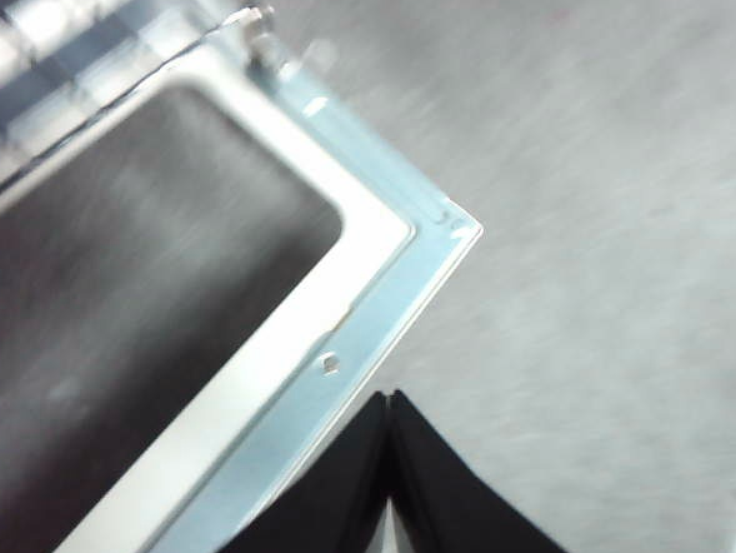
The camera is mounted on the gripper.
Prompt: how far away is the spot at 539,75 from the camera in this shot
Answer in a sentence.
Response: From where the picture was taken, the spot at 539,75 is about 13 inches away.

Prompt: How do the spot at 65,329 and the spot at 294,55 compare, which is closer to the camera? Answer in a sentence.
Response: Of the spot at 65,329 and the spot at 294,55, the shallower in depth is the spot at 65,329.

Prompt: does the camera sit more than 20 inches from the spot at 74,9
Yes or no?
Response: No.

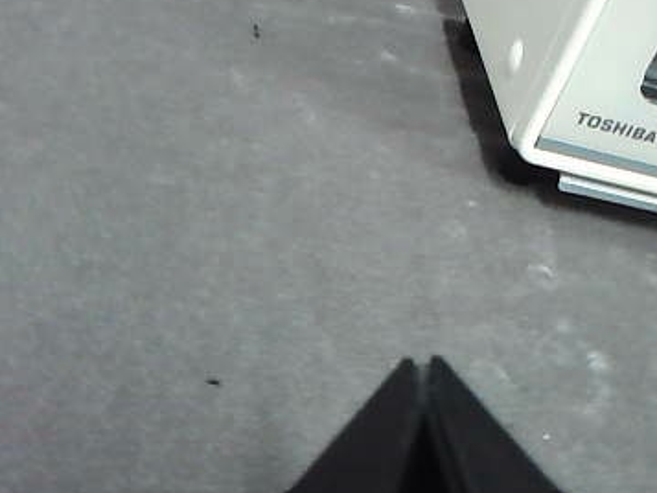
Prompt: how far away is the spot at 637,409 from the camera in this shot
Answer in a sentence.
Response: From where the picture was taken, the spot at 637,409 is about 12 inches away.

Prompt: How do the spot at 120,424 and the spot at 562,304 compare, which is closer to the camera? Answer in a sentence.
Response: Of the spot at 120,424 and the spot at 562,304, the shallower in depth is the spot at 120,424.

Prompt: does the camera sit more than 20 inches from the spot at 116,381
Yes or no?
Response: No.

